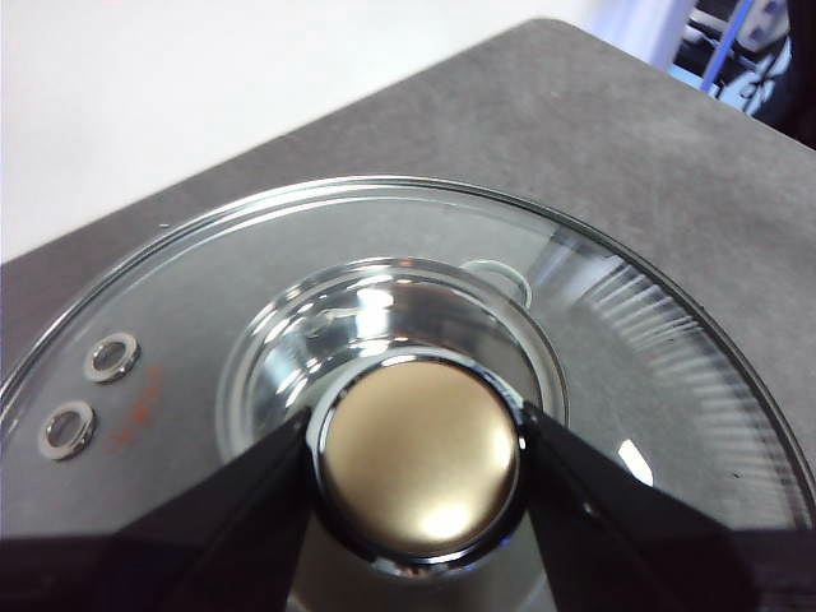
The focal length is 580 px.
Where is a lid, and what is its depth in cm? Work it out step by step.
Position in the image: (222, 356)
Opposite edges: (19, 366), (749, 366)
Span in the image = 749 − 19 = 730 px
Physical span ≈ 22.2 cm
Depth = focal length × physical span / span in the image = 580 × 22.2 / 730 = 17.6 cm
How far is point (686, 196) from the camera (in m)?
0.741
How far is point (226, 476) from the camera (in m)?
0.097
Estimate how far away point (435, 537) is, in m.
0.099
